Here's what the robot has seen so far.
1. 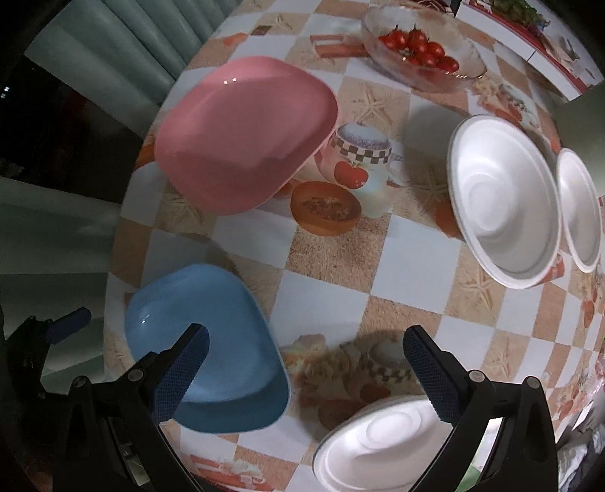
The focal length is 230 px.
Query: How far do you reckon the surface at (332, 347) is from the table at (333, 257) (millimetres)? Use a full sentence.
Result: The straight-line distance between the surface at (332, 347) and the table at (333, 257) is 71 mm.
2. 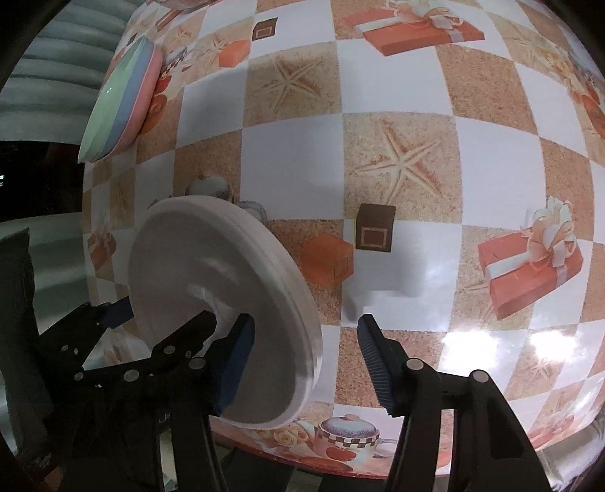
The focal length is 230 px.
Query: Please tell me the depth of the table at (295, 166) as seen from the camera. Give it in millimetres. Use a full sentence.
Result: In camera coordinates, the table at (295, 166) has a depth of 124 mm.
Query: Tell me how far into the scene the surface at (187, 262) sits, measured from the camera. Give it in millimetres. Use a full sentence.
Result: In this image, the depth of the surface at (187, 262) is roughly 131 mm.
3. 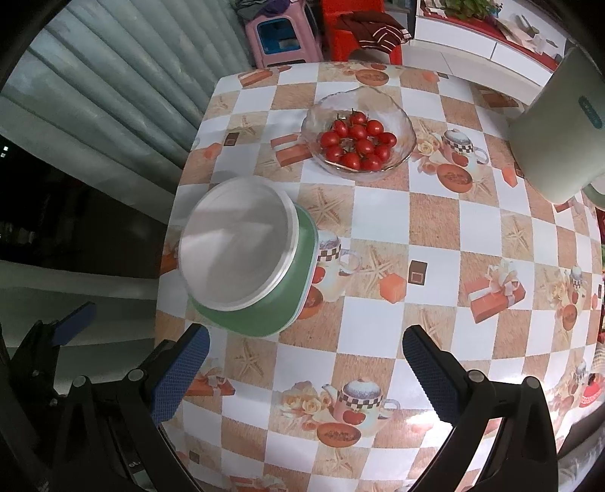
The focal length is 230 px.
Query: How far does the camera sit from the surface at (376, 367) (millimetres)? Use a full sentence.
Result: Along the camera's viewing axis, the surface at (376, 367) is 222 mm out.
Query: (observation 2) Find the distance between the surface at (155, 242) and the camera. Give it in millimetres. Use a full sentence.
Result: Measured from the camera, the surface at (155, 242) is 112 mm away.
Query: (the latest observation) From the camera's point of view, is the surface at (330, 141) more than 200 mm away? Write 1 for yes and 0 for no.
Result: 1
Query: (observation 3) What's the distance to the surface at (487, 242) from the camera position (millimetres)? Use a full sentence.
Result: As far as I can tell, the surface at (487, 242) is 214 mm from the camera.
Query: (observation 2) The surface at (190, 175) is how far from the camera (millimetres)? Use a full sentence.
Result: The distance from the camera to the surface at (190, 175) is 149 mm.
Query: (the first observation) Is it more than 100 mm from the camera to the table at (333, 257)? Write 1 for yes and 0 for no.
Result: 1
